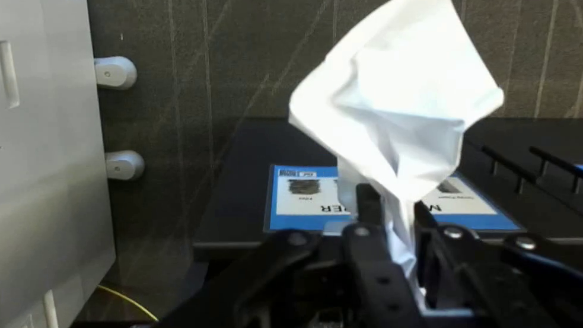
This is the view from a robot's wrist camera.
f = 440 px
The surface at 123,251 appears at a camera distance of 122 cm.
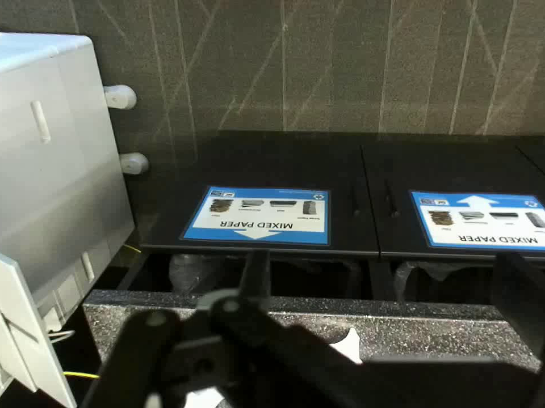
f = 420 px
The surface at 55,302 appears at a camera distance of 112 cm.
